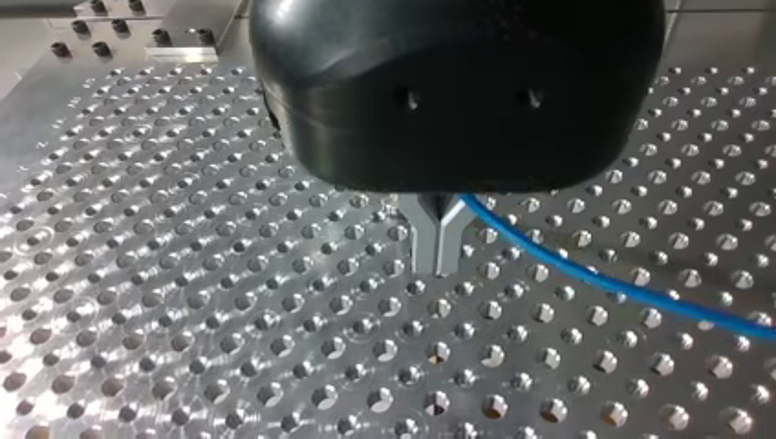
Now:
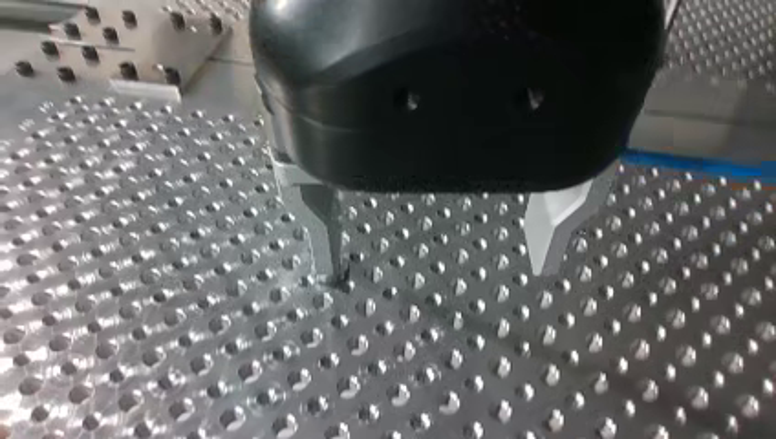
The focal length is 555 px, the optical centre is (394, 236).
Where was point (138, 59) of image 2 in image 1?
[169, 25]
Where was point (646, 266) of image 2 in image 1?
[721, 162]
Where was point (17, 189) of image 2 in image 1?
[79, 163]
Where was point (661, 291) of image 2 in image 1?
[740, 185]
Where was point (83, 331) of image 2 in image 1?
[172, 287]
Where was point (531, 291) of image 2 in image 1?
[606, 200]
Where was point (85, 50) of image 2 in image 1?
[115, 23]
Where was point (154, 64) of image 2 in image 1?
[186, 29]
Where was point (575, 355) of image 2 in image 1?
[662, 256]
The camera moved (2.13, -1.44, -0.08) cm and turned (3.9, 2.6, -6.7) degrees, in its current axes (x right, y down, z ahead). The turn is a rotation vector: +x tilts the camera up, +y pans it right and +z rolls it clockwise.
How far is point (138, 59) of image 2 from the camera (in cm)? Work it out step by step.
Match in image 1: (169, 25)
Lens distortion: small
With the camera's turn undone = (169, 25) rotated by (-3.9, -2.6, 6.7) degrees = (169, 38)
Disparity in x = 169 - 138 = 31 px
Pixels from centre = 169 - 394 = -225 px
Depth = (focal length * move right - pixels from centre * move ahead) / disparity = (555 * 2.13 - (-225) * (-0.08)) / 31 = (1182.15 - 18) / 31 = 1164.15 / 31 = 37.6 cm
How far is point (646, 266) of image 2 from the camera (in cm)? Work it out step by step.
Match in image 1: (721, 162)
Lens distortion: small
With the camera's turn undone = (721, 162) rotated by (-3.9, -2.6, 6.7) degrees = (691, 237)
Disparity in x = 691 - 646 = 45 px
Pixels from centre = 691 - 394 = 297 px
Depth = (focal length * move right - pixels from centre * move ahead) / disparity = (555 * 2.13 - 297 * (-0.08)) / 45 = (1182.15 - (-23.76)) / 45 = 1205.91 / 45 = 26.8 cm
